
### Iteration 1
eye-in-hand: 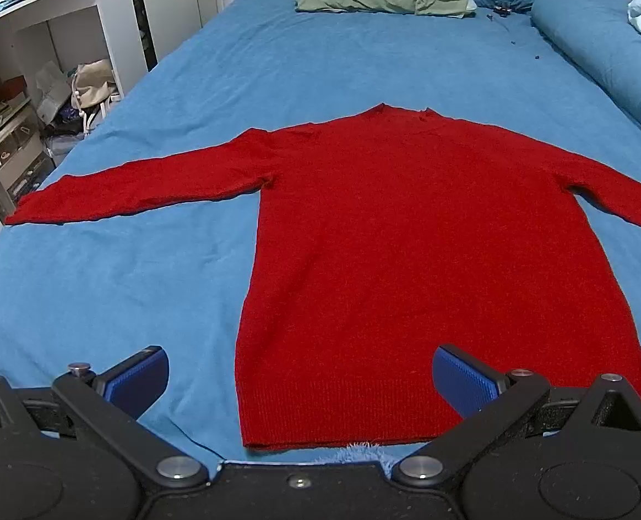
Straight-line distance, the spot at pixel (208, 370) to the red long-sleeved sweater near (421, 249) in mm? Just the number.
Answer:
238
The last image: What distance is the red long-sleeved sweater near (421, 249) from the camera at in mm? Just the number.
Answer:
408

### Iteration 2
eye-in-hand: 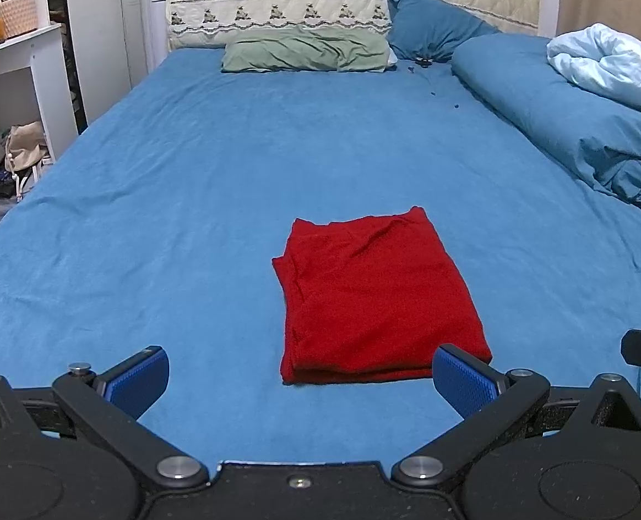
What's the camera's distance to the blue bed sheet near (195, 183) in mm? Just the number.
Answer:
694
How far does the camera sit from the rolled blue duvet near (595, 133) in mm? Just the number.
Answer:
684
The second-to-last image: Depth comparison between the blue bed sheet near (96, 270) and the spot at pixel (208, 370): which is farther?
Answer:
blue bed sheet near (96, 270)
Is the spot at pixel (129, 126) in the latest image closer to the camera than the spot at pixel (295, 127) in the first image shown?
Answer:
nope
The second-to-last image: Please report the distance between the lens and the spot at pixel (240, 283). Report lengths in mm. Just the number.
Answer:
373
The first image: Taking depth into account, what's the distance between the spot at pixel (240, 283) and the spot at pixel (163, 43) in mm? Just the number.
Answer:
1305
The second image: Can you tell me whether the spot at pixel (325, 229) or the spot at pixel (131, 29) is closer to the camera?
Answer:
spot at pixel (325, 229)
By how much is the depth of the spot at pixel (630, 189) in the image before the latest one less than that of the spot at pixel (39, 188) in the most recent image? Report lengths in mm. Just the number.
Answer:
128
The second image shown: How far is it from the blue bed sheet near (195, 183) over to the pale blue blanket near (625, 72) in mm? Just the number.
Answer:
943
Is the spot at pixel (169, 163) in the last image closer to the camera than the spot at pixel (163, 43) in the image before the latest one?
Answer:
yep
